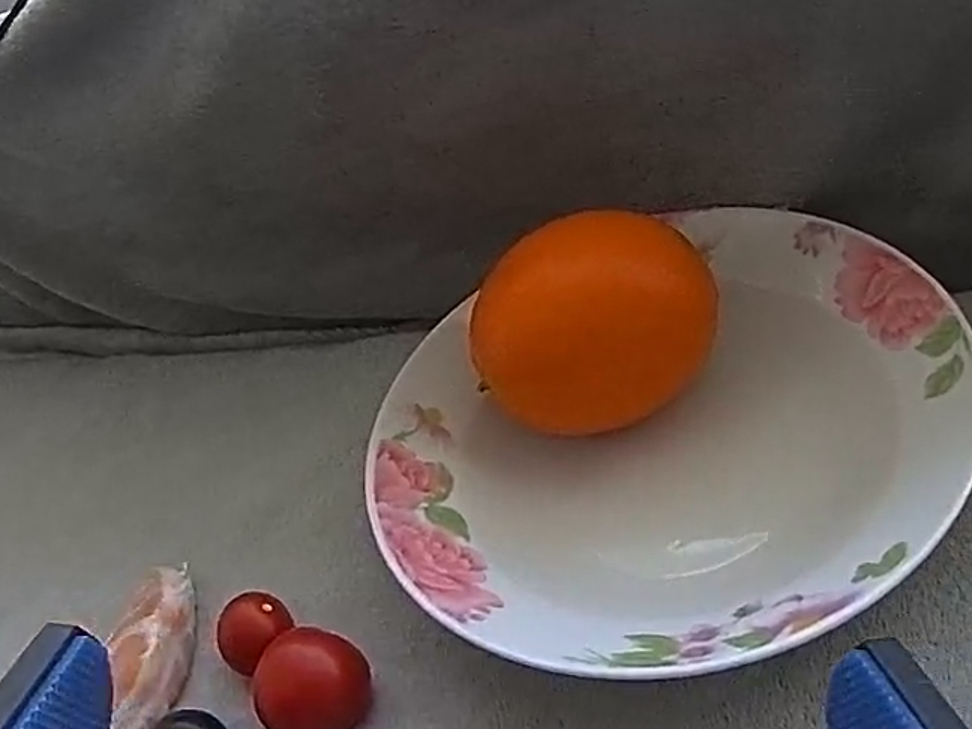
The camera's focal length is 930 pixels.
- Compared with 20 cm, is the large orange @ (x=593, y=321) narrower? True or false?
= True.
- From the camera's view, to reach the large orange @ (x=593, y=321), which way must the flowered plate @ (x=752, y=516) travel horizontally?
= left
- With respect to the image's vertical axis, is the flowered plate @ (x=752, y=516) displaced down or up from the large orange @ (x=593, y=321)?
= down
